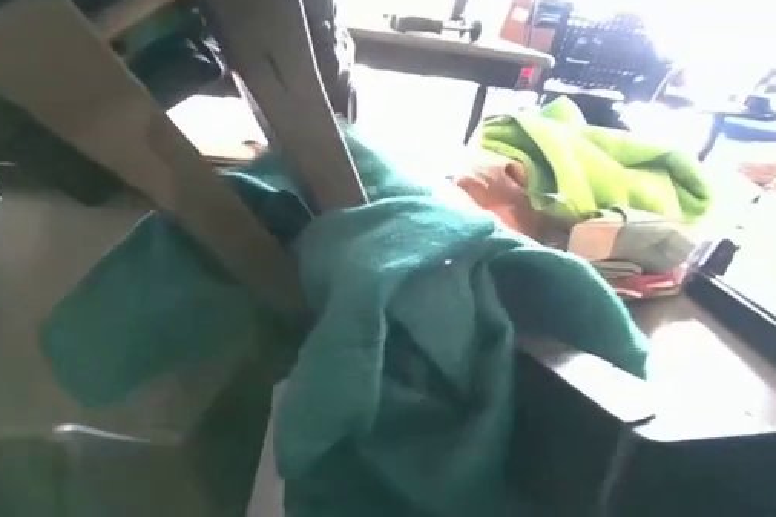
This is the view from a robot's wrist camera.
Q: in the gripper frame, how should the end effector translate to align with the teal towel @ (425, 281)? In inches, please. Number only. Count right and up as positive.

(+0.2, +0.7)

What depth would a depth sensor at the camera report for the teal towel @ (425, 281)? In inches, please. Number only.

3.4

